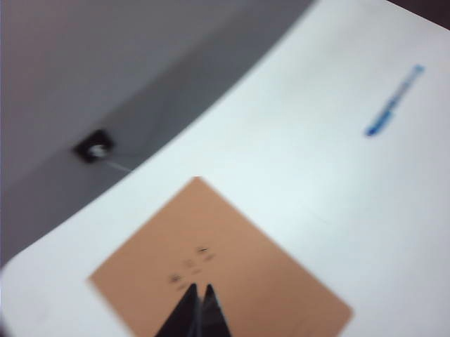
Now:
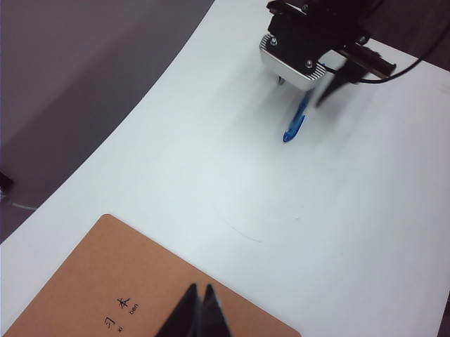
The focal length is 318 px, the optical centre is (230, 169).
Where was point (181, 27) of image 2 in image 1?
[276, 19]
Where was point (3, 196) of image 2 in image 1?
[105, 154]
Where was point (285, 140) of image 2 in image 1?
[368, 134]
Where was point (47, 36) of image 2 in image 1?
[161, 20]
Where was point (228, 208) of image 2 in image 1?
[302, 189]
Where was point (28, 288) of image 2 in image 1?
[130, 224]
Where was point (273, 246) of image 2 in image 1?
[340, 231]
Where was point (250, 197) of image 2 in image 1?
[325, 183]
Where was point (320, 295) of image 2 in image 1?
[379, 284]
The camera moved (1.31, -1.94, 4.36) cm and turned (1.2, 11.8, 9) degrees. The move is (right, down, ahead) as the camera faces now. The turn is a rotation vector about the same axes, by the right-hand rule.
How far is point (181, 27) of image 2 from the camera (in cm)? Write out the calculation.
Match in image 1: (276, 19)
Lens distortion: small
Without the rotation = (276, 19) rotated by (-1.2, -11.8, -9) degrees = (187, 27)
Shift in x = 187 - 181 = 6 px, too small to triangulate
Estimated depth: about 105.1 cm
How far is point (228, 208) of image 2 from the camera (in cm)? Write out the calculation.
Match in image 1: (302, 189)
Lens distortion: small
Without the rotation = (302, 189) rotated by (-1.2, -11.8, -9) degrees = (238, 189)
Shift in y = 189 - 208 = -19 px
Pixels from centre = 189 - 169 = 20 px
Depth = (focal length * move down - pixels from centre * move ahead) / shift = (318 * (-1.94) - 20 * 4.36) / (-19) = (-616.92 - 87.2) / (-19) = -704.12 / (-19) = 37.1 cm
